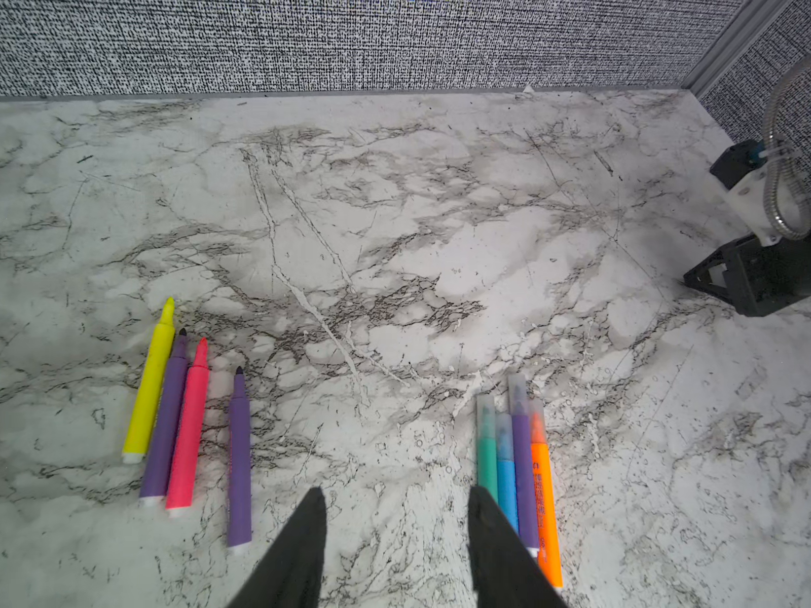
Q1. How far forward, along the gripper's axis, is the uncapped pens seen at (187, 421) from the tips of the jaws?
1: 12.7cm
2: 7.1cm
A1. 1

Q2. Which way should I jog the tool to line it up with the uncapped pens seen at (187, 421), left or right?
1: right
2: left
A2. 2

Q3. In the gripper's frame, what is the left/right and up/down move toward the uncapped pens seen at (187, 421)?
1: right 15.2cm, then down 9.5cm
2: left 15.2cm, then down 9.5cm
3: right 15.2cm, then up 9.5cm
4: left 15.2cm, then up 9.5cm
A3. 2

